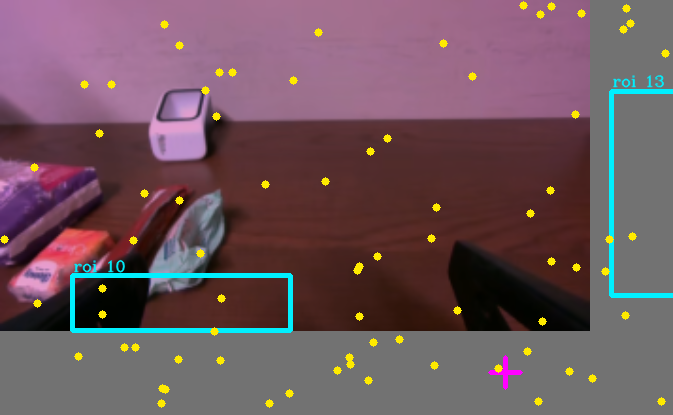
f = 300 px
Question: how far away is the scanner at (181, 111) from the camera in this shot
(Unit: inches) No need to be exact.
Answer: 19 in

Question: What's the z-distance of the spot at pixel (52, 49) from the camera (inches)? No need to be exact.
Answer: 23 in

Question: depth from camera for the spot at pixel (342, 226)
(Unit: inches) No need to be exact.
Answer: 14 in

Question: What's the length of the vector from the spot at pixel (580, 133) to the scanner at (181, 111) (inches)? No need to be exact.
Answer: 27 in

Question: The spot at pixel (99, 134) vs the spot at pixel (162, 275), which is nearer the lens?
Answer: the spot at pixel (162, 275)

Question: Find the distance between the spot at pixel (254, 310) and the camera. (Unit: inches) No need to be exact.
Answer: 10 in

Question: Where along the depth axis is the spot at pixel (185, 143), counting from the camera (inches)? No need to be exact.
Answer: 19 in

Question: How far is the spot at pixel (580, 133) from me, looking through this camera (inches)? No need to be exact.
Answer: 20 in

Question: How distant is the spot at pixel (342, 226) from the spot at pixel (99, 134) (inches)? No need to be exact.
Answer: 21 in

